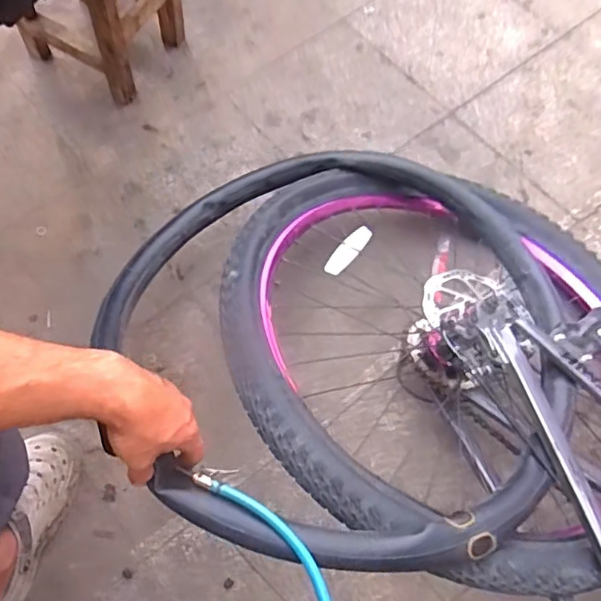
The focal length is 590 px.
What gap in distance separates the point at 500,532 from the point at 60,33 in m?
1.089

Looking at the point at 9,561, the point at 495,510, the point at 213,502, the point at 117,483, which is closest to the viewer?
the point at 213,502

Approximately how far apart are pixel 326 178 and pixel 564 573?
610 millimetres

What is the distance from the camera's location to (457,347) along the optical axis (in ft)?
2.397

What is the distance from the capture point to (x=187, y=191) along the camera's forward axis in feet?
3.512

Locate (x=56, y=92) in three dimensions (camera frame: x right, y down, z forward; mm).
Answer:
(-481, -401, 1133)

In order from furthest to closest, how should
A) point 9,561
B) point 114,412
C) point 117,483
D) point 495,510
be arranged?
1. point 117,483
2. point 9,561
3. point 495,510
4. point 114,412

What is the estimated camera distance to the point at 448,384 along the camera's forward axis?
822mm

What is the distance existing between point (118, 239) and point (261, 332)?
1.472 ft

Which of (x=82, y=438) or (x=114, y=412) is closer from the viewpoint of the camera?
(x=114, y=412)

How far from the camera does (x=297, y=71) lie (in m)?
1.197

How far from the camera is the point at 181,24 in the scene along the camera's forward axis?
118.6cm

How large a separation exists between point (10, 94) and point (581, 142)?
41.98 inches

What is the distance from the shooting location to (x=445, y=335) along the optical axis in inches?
28.96

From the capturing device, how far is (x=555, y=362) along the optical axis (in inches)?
30.91

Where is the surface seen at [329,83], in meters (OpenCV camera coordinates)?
(0.044, -0.405, 1.182)

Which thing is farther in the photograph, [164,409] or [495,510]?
[495,510]

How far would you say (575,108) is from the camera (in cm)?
119.9

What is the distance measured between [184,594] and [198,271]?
1.680 ft

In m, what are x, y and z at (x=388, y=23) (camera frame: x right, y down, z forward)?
(0.163, -0.545, 1.270)

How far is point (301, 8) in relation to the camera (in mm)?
1252

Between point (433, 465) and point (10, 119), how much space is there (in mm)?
981

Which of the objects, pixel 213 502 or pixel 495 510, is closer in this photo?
pixel 213 502
